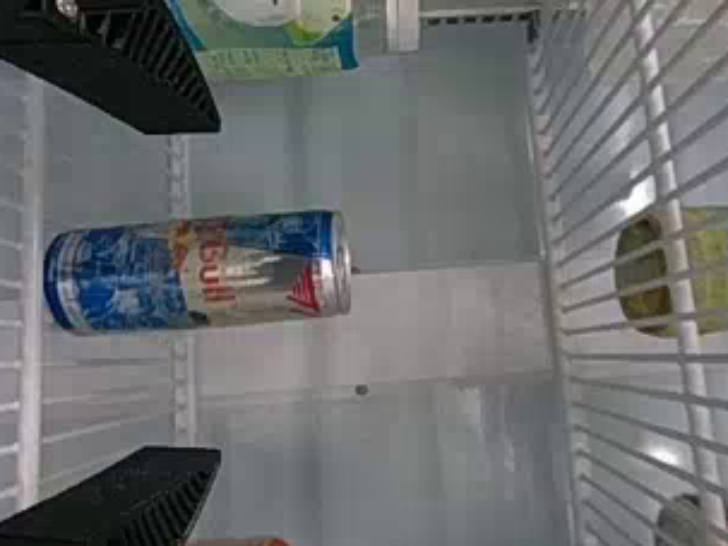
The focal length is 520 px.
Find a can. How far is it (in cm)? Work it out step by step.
Pixel: (227, 270)
Edge pixels: (44, 283), (348, 264)
Size in pixels = √((348 - 44)² + (283 - 264)²) = 305 px
True size ≈ 13.5 cm
Distance = focal length · true size / size in pixels = 520 · 13.5 / 305 = 23.0 cm
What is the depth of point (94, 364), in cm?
31.1
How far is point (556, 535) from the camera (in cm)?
38.5
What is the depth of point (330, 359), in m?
0.389
